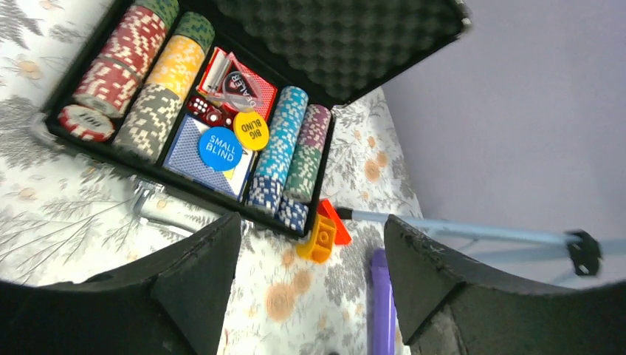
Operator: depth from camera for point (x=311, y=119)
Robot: 44.1 centimeters.
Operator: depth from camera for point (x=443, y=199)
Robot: 64.4 centimeters.
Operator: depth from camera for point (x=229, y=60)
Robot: 38.2 centimeters.
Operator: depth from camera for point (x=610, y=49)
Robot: 42.4 centimeters.
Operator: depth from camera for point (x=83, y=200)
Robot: 29.1 centimeters.
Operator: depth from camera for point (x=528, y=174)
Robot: 53.2 centimeters.
